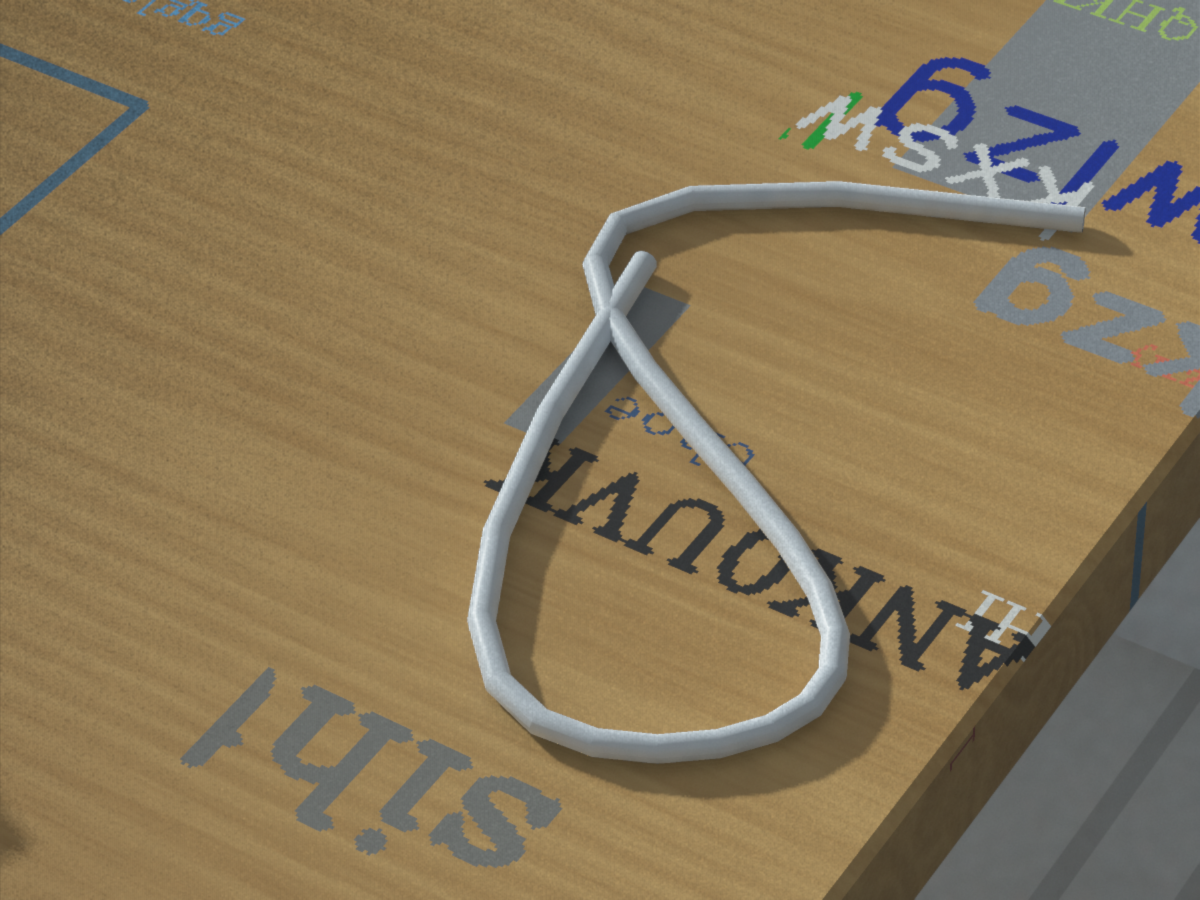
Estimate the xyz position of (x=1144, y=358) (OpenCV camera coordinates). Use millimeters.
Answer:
(105, -18, 697)

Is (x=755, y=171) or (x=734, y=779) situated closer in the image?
(x=734, y=779)

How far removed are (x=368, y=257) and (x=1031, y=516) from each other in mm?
149

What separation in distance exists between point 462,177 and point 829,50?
0.284 feet

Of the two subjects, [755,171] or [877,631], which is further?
[755,171]

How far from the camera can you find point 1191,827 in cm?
170.7

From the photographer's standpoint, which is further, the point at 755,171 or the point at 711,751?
the point at 755,171

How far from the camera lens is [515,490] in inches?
26.36

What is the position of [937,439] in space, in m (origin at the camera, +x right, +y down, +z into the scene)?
(0.063, -0.002, 0.682)

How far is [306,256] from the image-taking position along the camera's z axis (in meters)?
0.73

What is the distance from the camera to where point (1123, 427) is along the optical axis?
683 mm

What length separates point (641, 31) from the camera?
78.0cm

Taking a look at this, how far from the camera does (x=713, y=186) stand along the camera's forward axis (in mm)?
732

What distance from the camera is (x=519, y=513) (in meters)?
0.67

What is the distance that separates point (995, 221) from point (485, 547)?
0.445 ft

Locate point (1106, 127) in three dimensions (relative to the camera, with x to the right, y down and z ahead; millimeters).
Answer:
(105, -67, 749)

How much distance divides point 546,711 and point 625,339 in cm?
9.8

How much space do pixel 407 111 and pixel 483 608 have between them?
0.504ft

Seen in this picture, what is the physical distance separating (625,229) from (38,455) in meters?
0.13

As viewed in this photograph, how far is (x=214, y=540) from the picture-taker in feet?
2.20

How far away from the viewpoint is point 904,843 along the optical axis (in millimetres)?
622
